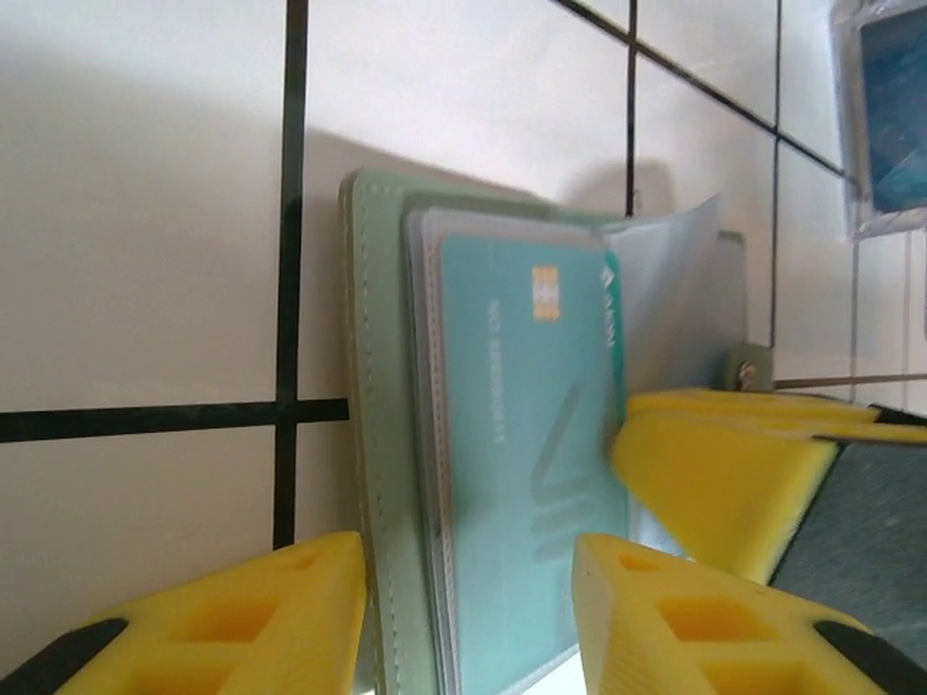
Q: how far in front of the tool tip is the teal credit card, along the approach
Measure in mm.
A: 39 mm
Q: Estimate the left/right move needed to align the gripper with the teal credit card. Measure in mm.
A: 13 mm right
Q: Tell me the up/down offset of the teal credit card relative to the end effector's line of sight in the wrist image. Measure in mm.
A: 28 mm up
